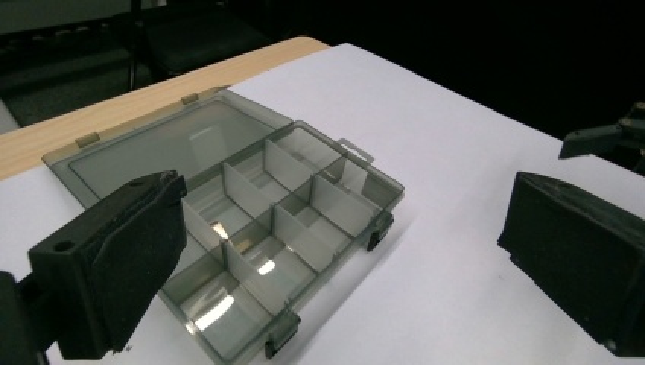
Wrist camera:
can see the box = yep
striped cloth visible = nope
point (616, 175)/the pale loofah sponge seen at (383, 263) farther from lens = no pale loofah sponge in this image
